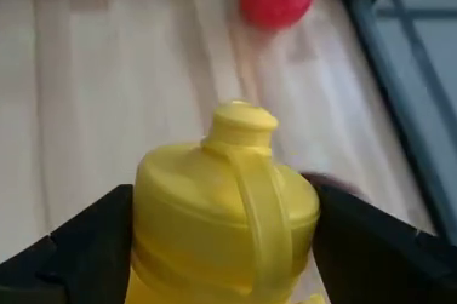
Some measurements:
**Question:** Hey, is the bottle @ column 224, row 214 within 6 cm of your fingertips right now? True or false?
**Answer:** true

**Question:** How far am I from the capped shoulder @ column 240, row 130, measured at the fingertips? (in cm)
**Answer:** 2.6 cm

